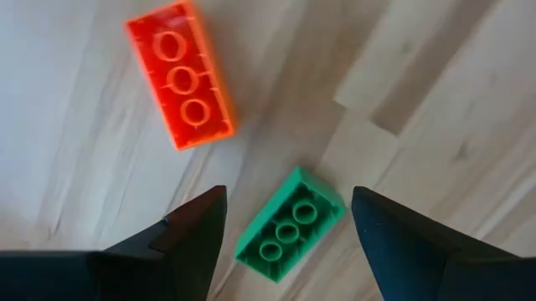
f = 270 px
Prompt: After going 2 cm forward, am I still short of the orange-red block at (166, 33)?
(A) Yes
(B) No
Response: A

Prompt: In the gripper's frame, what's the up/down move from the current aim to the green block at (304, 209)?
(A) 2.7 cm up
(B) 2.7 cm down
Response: B

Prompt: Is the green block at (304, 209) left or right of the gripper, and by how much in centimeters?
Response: 0.9 cm to the right

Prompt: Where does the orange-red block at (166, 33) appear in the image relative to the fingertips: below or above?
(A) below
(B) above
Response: B

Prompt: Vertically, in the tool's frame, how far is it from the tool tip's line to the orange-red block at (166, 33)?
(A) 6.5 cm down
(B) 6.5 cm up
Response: B

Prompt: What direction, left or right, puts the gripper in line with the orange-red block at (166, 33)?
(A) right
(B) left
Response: B

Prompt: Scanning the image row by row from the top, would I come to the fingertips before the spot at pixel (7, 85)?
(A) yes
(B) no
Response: B

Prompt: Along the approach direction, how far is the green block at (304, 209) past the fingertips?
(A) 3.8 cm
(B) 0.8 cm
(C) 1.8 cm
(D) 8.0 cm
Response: A

